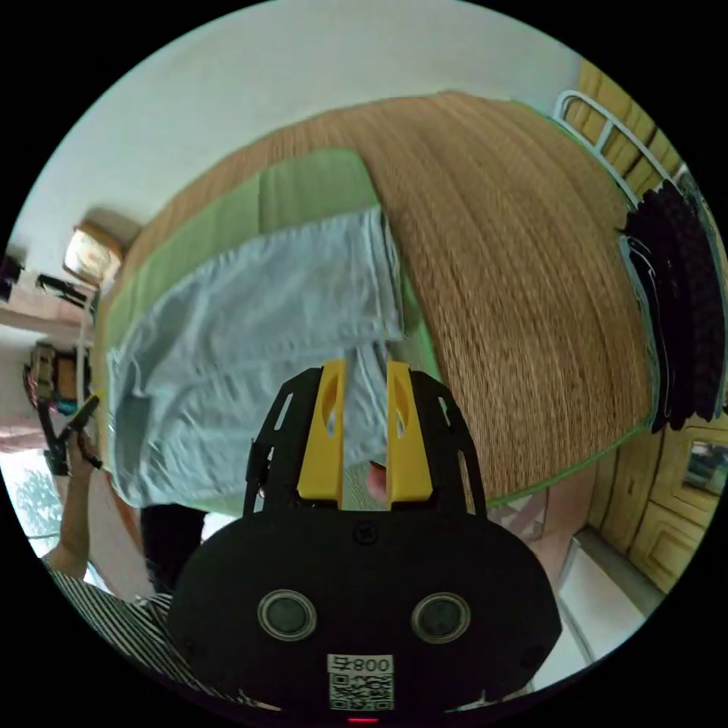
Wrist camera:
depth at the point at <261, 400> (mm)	306
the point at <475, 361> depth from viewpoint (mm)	260
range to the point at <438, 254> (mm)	277
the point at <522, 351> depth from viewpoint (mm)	247
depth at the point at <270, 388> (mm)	305
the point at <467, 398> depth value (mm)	258
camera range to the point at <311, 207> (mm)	317
